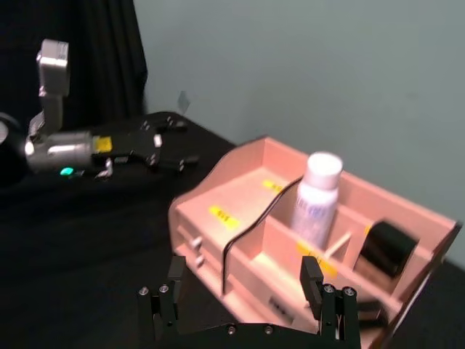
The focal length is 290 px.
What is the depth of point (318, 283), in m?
0.146
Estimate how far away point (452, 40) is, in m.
0.351
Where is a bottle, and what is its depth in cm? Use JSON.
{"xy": [317, 192], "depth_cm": 28.9}
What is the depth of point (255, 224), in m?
0.337
